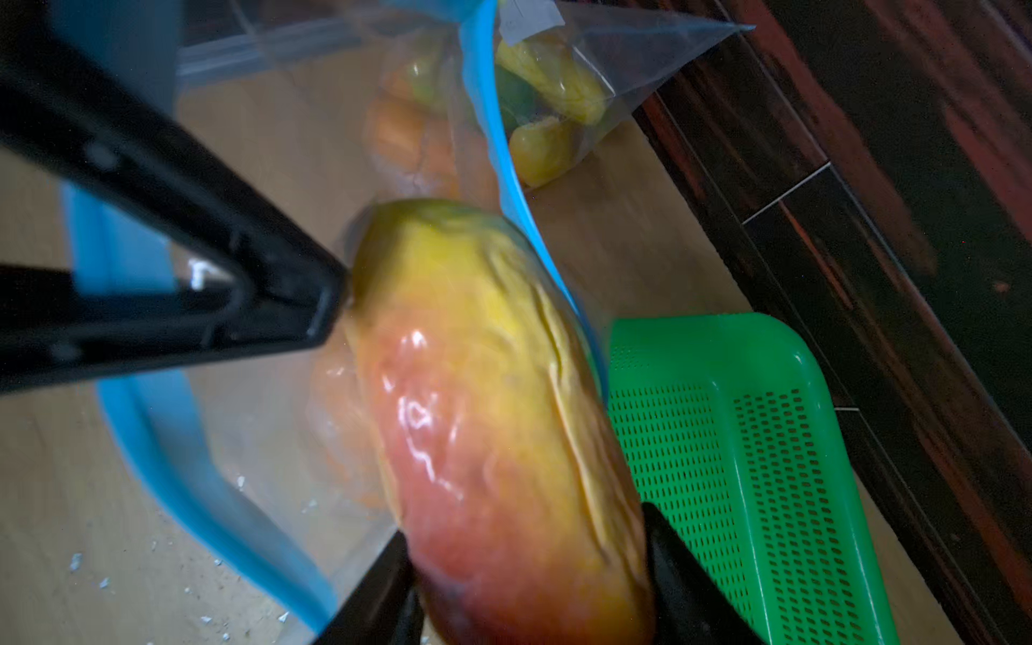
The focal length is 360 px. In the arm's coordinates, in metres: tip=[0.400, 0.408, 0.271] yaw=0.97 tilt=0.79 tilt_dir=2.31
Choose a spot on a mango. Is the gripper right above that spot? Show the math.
Mango: at (507, 399)
Going straight down, the gripper lands at: (524, 525)
Offset right in the picture ≈ -0.012 m
Offset up in the picture ≈ 0.027 m
Picture right, in the arm's axes = (cos(yaw), sin(yaw)) = (cos(0.97), sin(0.97)) = (0.565, 0.825)
Picture up, in the arm's axes = (-sin(yaw), cos(yaw)) = (-0.825, 0.565)
Move = offset right · picture right + offset up · picture up = -0.012 · (0.565, 0.825) + 0.027 · (-0.825, 0.565) = (-0.029, 0.005) m
Target = tip + move = (0.400, 0.408) + (-0.029, 0.005) = (0.371, 0.413) m
Length of the move = √((-0.029)² + 0.005²) = 0.029 m
Lined up (within 0.02 m)? 0.029 ≥ 0.02, so no
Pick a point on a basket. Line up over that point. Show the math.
Basket: at (722, 413)
Going straight down, the gripper lands at: (524, 525)
Offset right in the picture ≈ 0.273 m
Offset up in the picture ≈ 0.048 m
Picture right, in the arm's axes = (cos(yaw), sin(yaw)) = (cos(0.97), sin(0.97)) = (0.565, 0.825)
Picture up, in the arm's axes = (-sin(yaw), cos(yaw)) = (-0.825, 0.565)
Move = offset right · picture right + offset up · picture up = 0.273 · (0.565, 0.825) + 0.048 · (-0.825, 0.565) = (0.115, 0.252) m
Target = tip + move = (0.400, 0.408) + (0.115, 0.252) = (0.515, 0.660) m
Length of the move = √(0.115² + 0.252²) = 0.277 m
Lined up before the move (within 0.02 m)? 0.277 ≥ 0.02, so no
